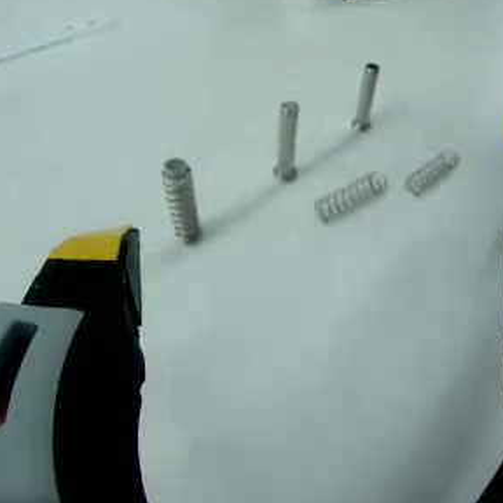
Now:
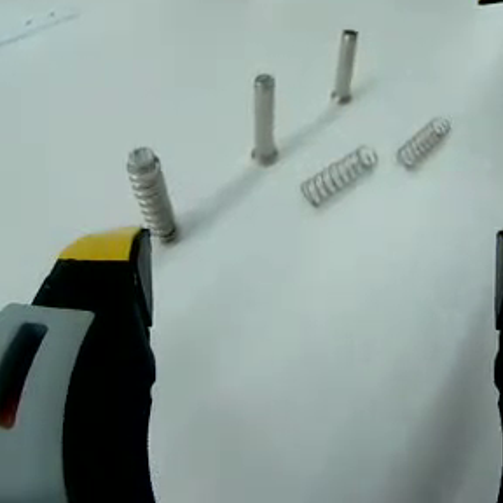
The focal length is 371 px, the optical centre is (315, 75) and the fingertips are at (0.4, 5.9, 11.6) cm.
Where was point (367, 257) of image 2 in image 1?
[369, 272]
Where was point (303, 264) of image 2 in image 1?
[310, 274]
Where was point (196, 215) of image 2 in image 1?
[217, 223]
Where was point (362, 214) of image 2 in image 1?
[371, 233]
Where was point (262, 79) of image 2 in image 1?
[288, 105]
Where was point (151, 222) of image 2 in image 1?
[176, 226]
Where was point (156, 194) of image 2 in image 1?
[184, 201]
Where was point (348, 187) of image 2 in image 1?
[358, 208]
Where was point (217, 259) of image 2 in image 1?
[233, 266]
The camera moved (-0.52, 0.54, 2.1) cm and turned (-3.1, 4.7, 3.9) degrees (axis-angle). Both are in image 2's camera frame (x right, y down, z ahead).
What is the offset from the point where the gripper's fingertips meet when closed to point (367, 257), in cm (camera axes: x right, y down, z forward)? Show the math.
Match in image 1: (369, 272)
Lens distortion: too large to triangulate
Estimated depth ≈ 17.1 cm
Right of the camera ≈ 2.6 cm
Down from the camera ≈ 9.3 cm
Offset = (right, down, depth) − fingertips = (2.6, 9.3, 17.1) − (0.4, 5.9, 11.6) = (2.2, 3.4, 5.5) cm
If I closed now, would that point be between the fingertips? no
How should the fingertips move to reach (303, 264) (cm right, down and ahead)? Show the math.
Match in image 1: (310, 274)
Lens distortion: too large to triangulate
Estimated depth ≈ 16.5 cm
Right of the camera ≈ -0.6 cm
Down from the camera ≈ 9.3 cm
Offset = (right, down, depth) − fingertips = (-0.6, 9.3, 16.5) − (0.4, 5.9, 11.6) = (-1.0, 3.4, 4.9) cm
If I closed now, would that point be between the fingertips? no
